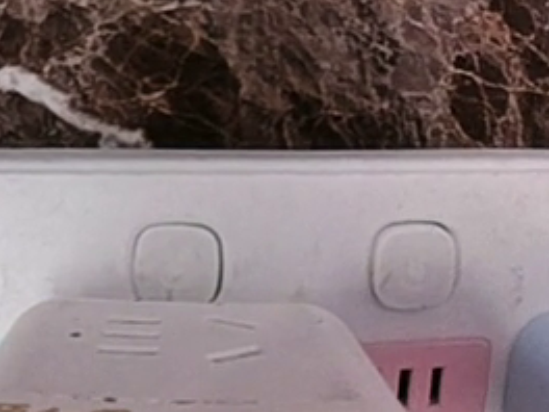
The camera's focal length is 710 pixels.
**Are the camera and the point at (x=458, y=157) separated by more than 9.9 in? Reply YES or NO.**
NO

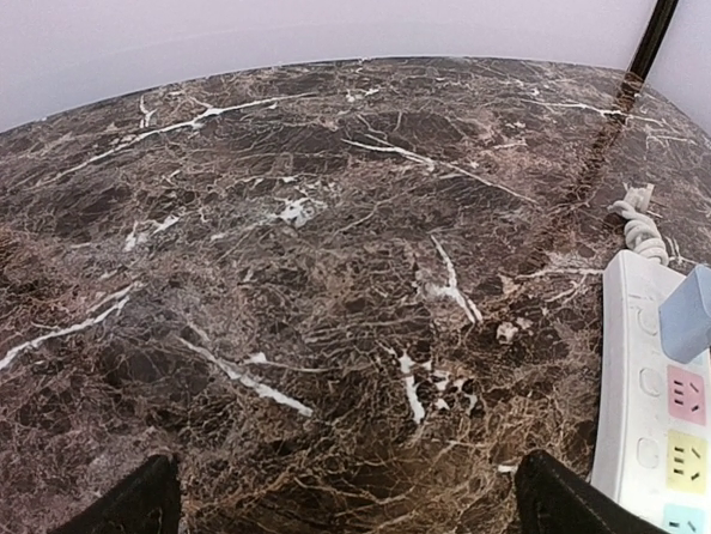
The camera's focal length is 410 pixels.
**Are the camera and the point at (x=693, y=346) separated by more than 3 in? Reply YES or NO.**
YES

